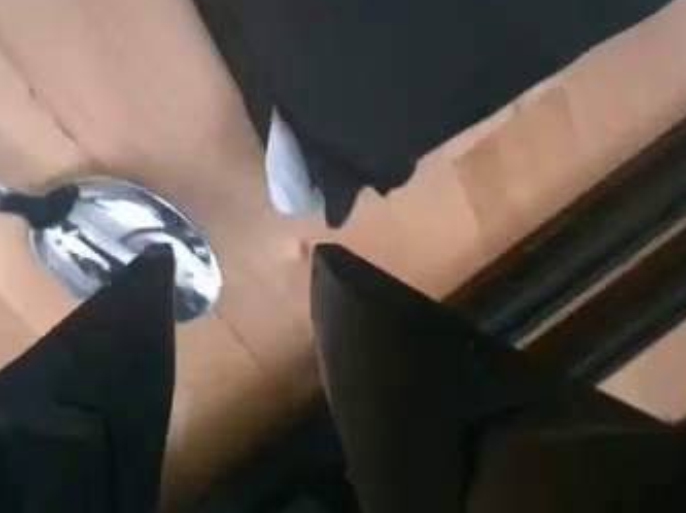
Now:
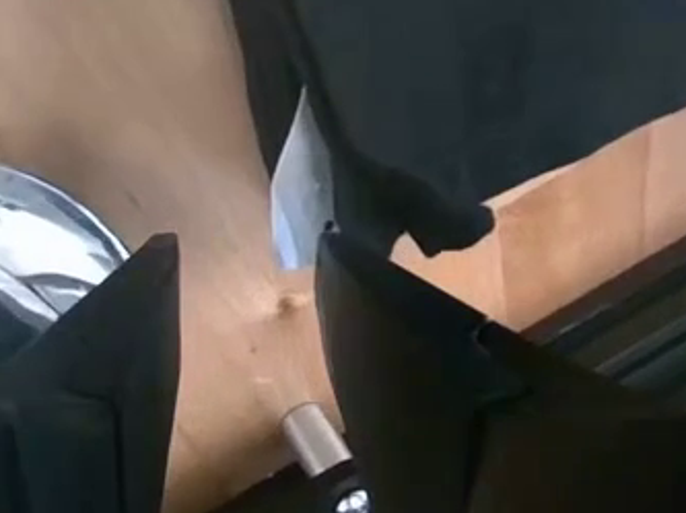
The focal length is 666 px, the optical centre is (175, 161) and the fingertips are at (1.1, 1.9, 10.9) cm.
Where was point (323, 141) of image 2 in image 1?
[294, 137]
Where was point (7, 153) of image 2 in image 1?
[107, 168]
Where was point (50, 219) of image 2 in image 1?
[138, 203]
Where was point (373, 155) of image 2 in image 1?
[331, 140]
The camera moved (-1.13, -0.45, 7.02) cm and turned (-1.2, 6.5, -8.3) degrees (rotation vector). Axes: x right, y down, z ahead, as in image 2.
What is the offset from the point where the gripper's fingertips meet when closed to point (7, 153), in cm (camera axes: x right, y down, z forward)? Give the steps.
In image 1: (107, 168)
Lens distortion: small
Corrected for the turn = (107, 168) rotated by (1.2, -6.5, 8.3) degrees = (30, 138)
Shift in x = 30 - 7 = 23 px
Pixels from centre = 30 - 175 = -145 px
Depth = (focal length · move right - pixels from centre · move ahead) / shift = (666 · (-1.13) - (-145) · 7.02) / 23 = (-752.58 - (-1017.9)) / 23 = 265.32 / 23 = 11.5 cm
Right of the camera = (x - centre x) · depth / focal length = (7 - 175) · 11.5 / 666 = -2.9 cm
Down from the camera = (y - centre y) · depth / focal length = (153 - 161) · 11.5 / 666 = -0.1 cm
From the fingertips = (right, down, depth) - fingertips = (-2.9, -0.1, 11.5) - (1.1, 1.9, 10.9) = (-4.0, -2.0, 0.6) cm
Between the fingers? maybe
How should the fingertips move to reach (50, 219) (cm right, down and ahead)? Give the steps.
In image 1: (138, 203)
Lens distortion: small
Corrected for the turn = (138, 203) rotated by (1.2, -6.5, 8.3) degrees = (57, 178)
Shift in y = 178 - 219 = -41 px
Pixels from centre = 178 - 161 = 17 px
Depth = (focal length · move down - pixels from centre · move ahead) / shift = (666 · (-0.45) - 17 · 7.02) / (-41) = (-299.7 - 119.34) / (-41) = -419.04 / (-41) = 10.2 cm
Right of the camera = (x - centre x) · depth / focal length = (50 - 175) · 10.2 / 666 = -1.9 cm
Down from the camera = (y - centre y) · depth / focal length = (219 - 161) · 10.2 / 666 = 0.9 cm
From the fingertips = (right, down, depth) - fingertips = (-1.9, 0.9, 10.2) - (1.1, 1.9, 10.9) = (-3.0, -1.0, -0.7) cm
Between the fingers? maybe
